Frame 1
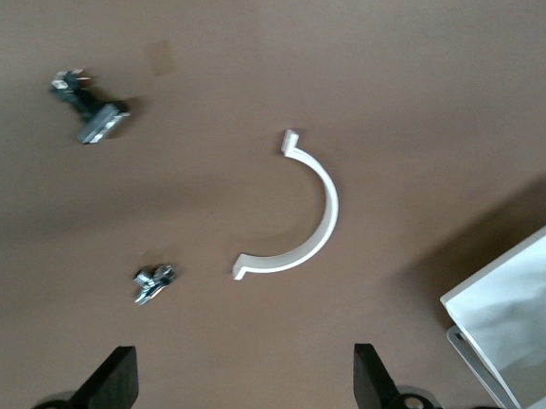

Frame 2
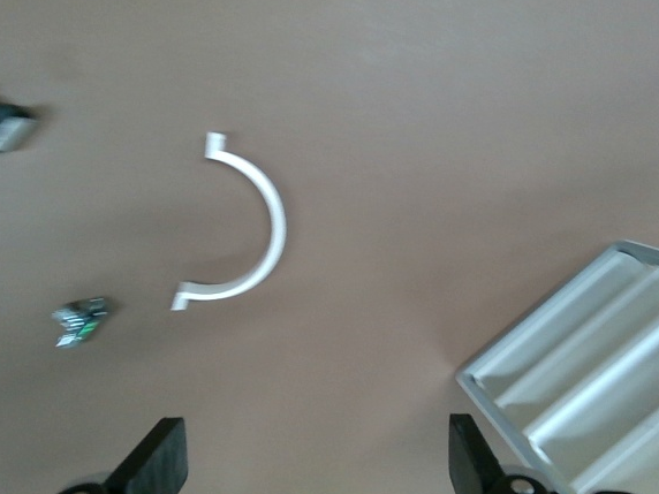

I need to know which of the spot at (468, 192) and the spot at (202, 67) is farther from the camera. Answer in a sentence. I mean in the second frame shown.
The spot at (468, 192) lies farther out.
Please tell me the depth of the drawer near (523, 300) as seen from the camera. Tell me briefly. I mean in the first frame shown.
About 50.7 cm.
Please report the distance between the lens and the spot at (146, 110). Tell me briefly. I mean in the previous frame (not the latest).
Estimated at 37.8 cm.
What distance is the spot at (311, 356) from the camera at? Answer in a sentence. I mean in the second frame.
It's about 55.1 cm away.
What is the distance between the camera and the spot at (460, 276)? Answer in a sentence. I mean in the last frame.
The camera is 55.1 cm from the spot at (460, 276).
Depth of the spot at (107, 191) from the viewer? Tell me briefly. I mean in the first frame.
About 40.5 cm from the camera.
